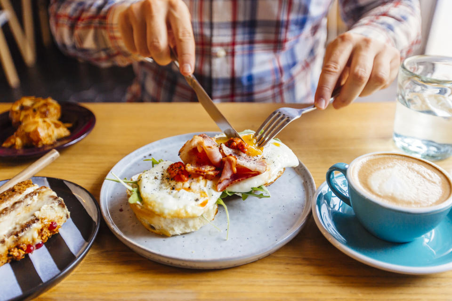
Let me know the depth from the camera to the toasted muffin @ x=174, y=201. Roughly 0.481 metres.
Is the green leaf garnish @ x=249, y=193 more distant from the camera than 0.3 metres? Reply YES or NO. YES.
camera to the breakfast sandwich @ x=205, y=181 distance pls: Roughly 0.509 metres.
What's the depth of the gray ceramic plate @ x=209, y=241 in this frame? Roughly 0.482 metres.
